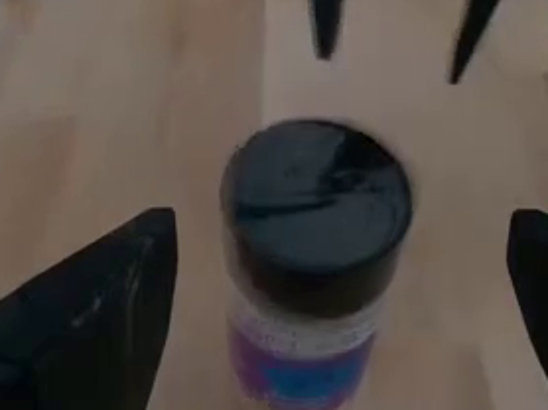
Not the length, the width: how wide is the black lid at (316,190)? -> 4.1 cm
